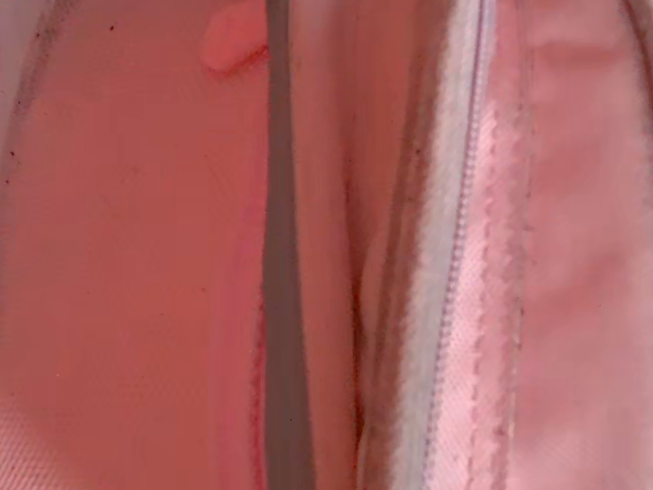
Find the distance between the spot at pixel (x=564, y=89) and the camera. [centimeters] 11 centimeters
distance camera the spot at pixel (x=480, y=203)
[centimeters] 10 centimeters
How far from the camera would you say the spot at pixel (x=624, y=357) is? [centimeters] 9 centimeters
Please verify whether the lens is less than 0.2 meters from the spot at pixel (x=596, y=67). yes
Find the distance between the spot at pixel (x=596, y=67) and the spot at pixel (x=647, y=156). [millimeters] 18 millimeters
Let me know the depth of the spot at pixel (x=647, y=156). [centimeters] 10 centimeters
